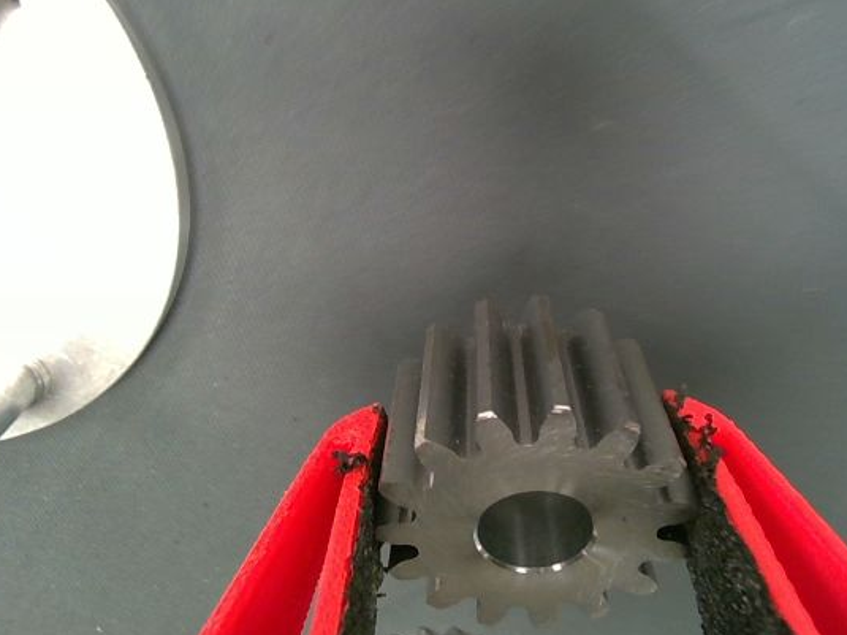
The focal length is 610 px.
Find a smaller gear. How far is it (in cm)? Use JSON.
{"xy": [532, 501], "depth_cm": 8.3}
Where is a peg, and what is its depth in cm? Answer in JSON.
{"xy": [3, 406], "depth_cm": 13.3}
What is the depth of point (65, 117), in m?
0.119
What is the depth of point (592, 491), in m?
0.076
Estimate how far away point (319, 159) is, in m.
0.136
